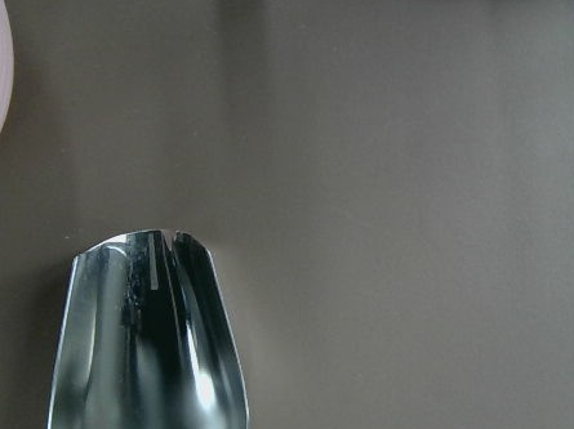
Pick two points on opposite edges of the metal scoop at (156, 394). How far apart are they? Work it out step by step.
True size ≈ 9.5 cm
Opposite edges: (52, 394), (244, 394)
Apparent size = 244 - 52 = 192 px
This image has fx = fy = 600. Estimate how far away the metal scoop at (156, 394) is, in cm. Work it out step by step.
Depth = focal length · true size / apparent size = 600 · 9.5 / 192 = 29.7 cm
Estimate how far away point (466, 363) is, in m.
0.336
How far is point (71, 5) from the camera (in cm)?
32.1
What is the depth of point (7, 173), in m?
0.322
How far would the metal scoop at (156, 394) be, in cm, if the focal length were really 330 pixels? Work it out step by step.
Depth = focal length · true size / apparent size = 330 · 9.5 / 192 = 16.3 cm
